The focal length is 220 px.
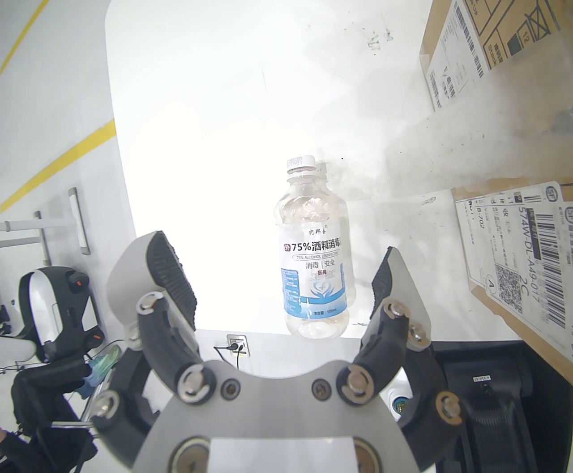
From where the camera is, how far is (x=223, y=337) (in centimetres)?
33.7

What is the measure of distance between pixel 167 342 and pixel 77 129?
75.55 inches

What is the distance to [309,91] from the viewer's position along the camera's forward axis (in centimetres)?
22.9

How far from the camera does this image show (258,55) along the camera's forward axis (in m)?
0.24

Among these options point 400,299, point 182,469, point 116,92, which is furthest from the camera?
point 116,92

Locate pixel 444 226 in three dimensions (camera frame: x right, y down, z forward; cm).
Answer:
(16.1, -1.1, 20.2)

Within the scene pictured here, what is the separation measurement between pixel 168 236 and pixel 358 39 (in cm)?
34.7

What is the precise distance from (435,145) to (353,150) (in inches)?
2.97

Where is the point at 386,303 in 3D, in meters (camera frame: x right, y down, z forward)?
(0.045, 0.027, 0.088)

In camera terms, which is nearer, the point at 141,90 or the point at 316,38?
the point at 316,38

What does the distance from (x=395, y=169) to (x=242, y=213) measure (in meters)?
0.18

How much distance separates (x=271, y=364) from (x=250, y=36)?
448 mm

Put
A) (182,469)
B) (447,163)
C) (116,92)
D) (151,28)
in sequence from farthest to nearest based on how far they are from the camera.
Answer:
1. (116,92)
2. (151,28)
3. (447,163)
4. (182,469)

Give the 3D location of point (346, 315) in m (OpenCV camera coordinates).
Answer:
(0.066, 0.076, 0.209)

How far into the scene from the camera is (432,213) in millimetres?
204

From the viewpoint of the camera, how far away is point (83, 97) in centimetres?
123.9

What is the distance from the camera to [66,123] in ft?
4.36

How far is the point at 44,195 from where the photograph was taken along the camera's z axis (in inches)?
60.88

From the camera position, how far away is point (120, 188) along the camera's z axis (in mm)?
1214

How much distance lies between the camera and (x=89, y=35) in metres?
1.16

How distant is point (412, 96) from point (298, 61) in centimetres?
12.6

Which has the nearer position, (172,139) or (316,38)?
(316,38)

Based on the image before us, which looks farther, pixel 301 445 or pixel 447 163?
pixel 447 163
